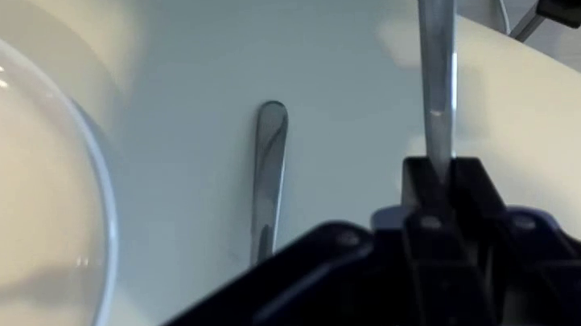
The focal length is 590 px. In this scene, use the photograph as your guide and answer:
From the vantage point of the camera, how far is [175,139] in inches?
10.18

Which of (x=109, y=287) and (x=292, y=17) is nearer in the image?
(x=109, y=287)

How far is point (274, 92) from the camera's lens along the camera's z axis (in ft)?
0.862

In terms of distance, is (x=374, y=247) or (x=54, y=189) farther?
(x=54, y=189)

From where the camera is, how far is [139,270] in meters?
0.250

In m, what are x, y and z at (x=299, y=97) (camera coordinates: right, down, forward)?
(0.004, -0.029, 0.263)

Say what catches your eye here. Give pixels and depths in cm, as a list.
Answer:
- pale table (338,51): 26.6 cm
- fork (269,173): 25.6 cm

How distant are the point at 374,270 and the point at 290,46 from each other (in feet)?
0.543

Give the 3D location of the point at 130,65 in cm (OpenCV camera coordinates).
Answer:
(-7.0, -4.3, 26.3)

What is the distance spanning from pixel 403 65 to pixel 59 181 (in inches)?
6.08

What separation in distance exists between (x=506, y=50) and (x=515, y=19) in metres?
0.881

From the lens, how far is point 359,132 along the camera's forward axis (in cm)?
26.1

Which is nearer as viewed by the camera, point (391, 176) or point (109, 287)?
point (109, 287)

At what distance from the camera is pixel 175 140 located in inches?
10.17

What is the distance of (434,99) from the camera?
0.173 m

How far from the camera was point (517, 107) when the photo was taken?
0.264 metres

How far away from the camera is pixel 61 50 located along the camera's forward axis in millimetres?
264

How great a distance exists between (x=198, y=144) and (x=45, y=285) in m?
0.081
